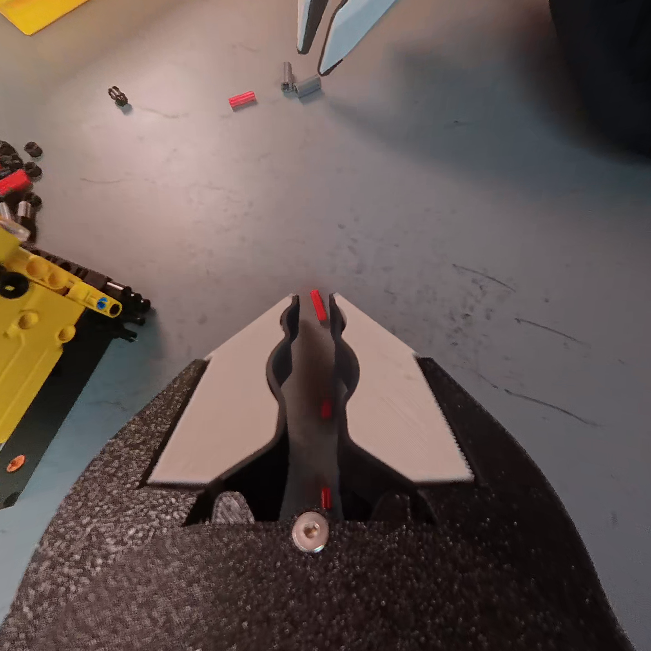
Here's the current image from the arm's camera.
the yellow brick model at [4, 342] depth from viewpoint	9.8 cm
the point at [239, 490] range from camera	6.4 cm
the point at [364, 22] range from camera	15.8 cm
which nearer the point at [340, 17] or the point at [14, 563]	the point at [14, 563]
